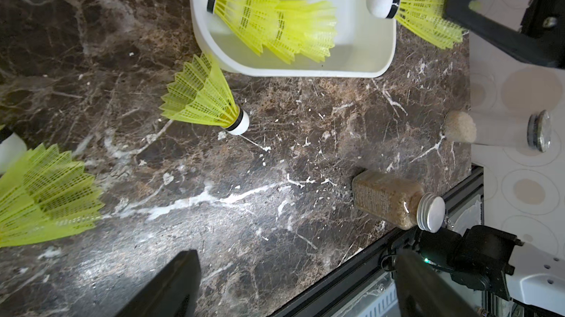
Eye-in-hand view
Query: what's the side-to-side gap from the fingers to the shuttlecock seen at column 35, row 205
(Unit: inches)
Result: 6.0 inches to the left
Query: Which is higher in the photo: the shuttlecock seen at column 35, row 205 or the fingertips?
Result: the shuttlecock seen at column 35, row 205
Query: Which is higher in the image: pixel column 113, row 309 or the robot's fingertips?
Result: the robot's fingertips
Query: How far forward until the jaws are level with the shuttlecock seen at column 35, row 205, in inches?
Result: 1.7 inches
